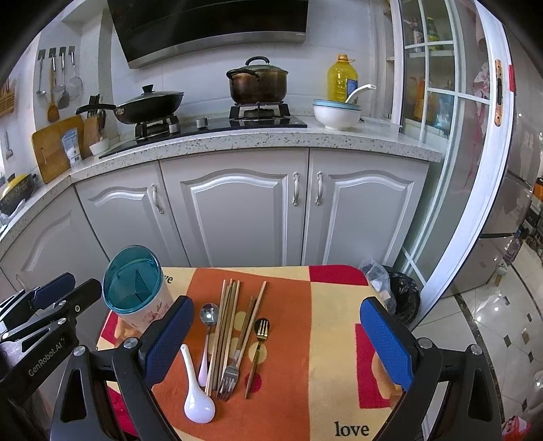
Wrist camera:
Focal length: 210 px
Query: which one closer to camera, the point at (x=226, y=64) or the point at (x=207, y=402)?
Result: The point at (x=207, y=402) is nearer the lens.
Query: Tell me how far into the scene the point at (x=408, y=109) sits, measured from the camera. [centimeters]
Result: 66.9 cm from the camera.
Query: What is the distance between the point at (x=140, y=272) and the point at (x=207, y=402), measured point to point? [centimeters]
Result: About 25.4 cm.
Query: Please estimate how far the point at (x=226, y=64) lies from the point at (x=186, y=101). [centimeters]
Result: They're about 29.1 cm apart.
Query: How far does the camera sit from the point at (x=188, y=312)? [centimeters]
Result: I'd say 10.6 cm.
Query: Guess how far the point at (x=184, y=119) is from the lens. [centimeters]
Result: The camera is 91.8 cm from the point at (x=184, y=119).
